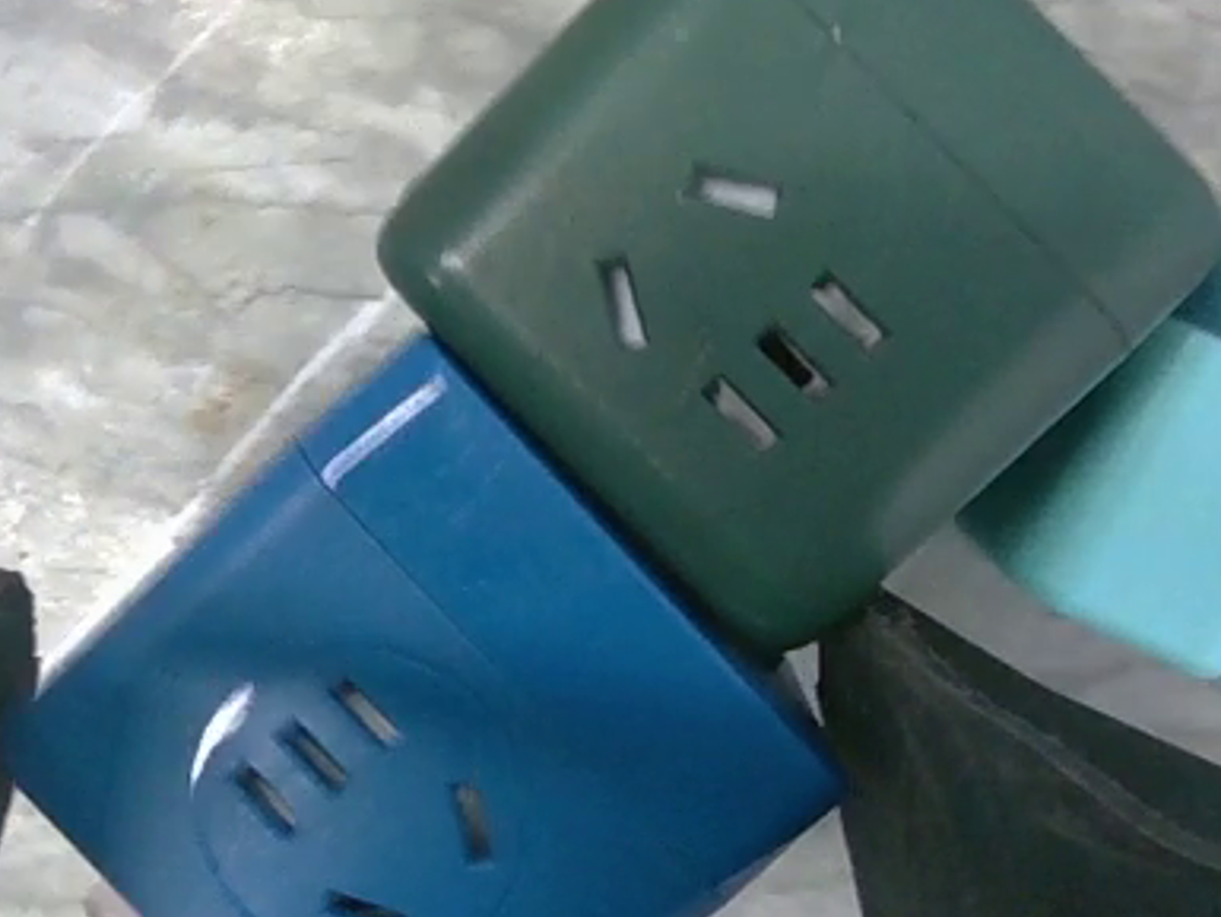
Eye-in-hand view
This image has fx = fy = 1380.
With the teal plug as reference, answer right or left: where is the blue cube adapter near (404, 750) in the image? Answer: left
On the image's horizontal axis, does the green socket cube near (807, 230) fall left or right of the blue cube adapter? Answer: right
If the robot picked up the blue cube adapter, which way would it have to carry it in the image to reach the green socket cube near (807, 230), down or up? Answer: up
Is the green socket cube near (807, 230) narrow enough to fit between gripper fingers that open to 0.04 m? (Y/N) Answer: N
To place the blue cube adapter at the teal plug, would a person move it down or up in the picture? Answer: up
